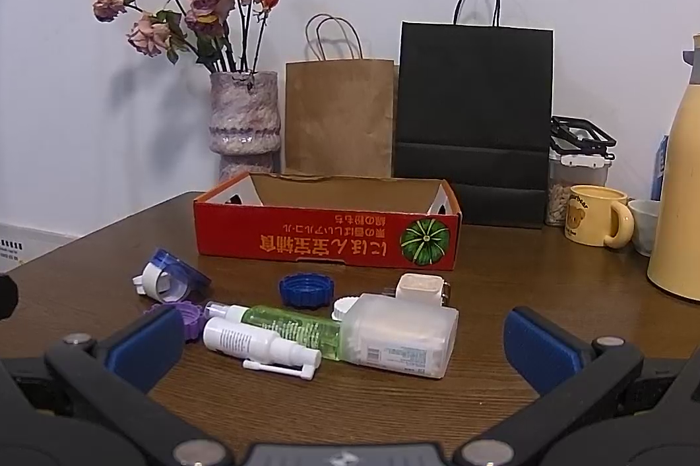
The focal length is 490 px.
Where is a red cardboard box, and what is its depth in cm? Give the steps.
Position in the image: (254, 216)
Opposite edges: (195, 215), (459, 226)
Apparent size = sqrt((459 - 195)**2 + (226 - 215)**2) = 264 px
Real size ~ 32.4 cm
Distance from the camera = focal length * real size / apparent size = 490 * 32.4 / 264 = 60.1 cm
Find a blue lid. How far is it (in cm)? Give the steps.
Position in the image: (302, 290)
Opposite edges: (280, 290), (333, 290)
Apparent size = 333 - 280 = 53 px
Real size ~ 5.2 cm
Distance from the camera = focal length * real size / apparent size = 490 * 5.2 / 53 = 48.1 cm
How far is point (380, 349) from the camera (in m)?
0.355
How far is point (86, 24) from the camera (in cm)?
100.4
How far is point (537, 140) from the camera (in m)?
0.740
